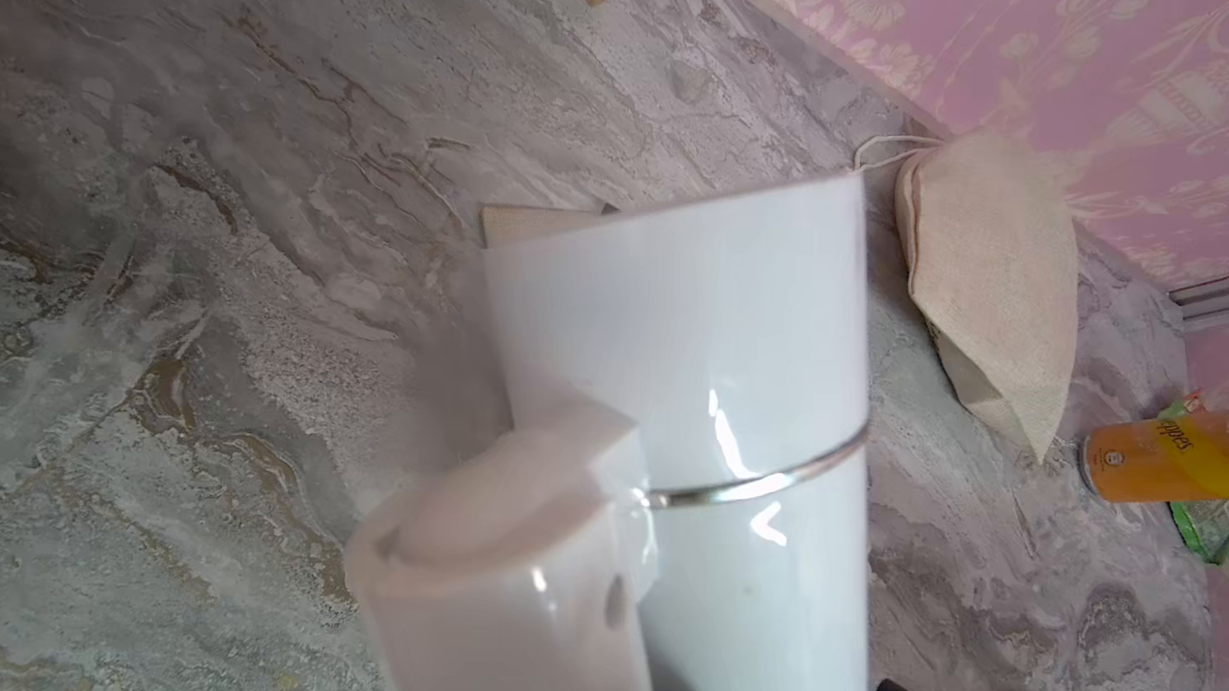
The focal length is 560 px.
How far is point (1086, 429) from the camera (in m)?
0.522
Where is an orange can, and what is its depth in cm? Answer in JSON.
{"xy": [1199, 455], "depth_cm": 43.3}
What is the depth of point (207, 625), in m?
0.222
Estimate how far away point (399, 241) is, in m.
0.276
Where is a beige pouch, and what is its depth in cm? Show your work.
Position in the image: (980, 203)
Edges: (968, 135), (1025, 445)
Apparent span = sqrt((1025 - 968)^2 + (445 - 135)^2) = 315 px
Actual span: about 22.3 cm
Depth = focal length * actual span / apparent span = 560 * 22.3 / 315 = 39.6 cm
